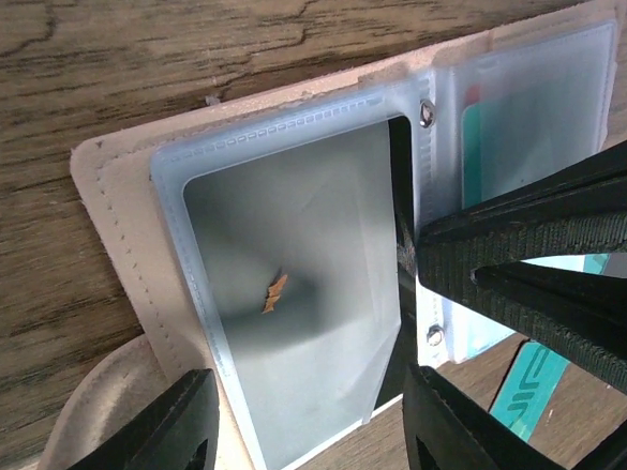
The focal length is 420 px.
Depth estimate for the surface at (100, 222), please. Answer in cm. about 7.3 centimetres
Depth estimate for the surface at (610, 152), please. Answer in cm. about 10.0 centimetres
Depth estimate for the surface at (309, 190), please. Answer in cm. about 8.8 centimetres
